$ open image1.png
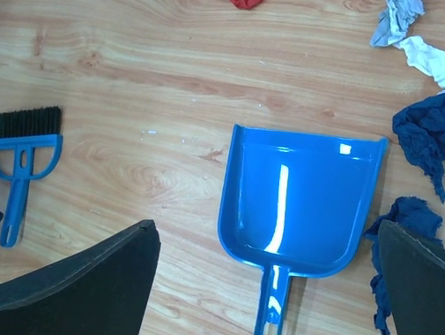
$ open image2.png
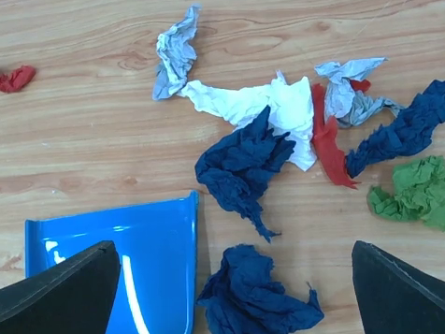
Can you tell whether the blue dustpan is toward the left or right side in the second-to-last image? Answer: right
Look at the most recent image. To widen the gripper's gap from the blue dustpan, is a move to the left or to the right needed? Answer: right
